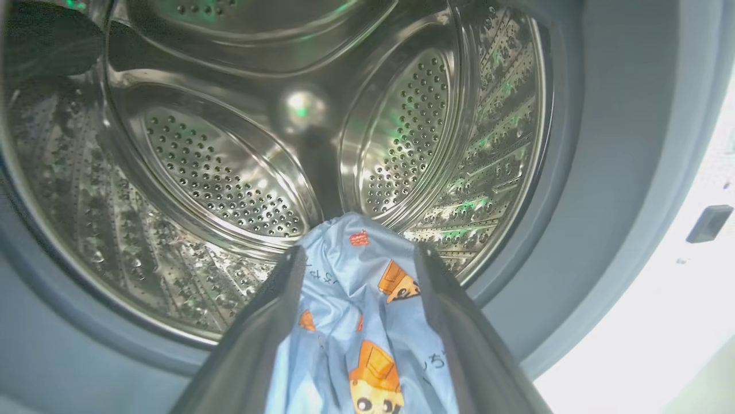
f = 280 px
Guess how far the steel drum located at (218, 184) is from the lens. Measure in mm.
433
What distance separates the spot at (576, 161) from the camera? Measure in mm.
148
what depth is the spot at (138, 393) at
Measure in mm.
149
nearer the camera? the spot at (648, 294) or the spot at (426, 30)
spot at (648, 294)
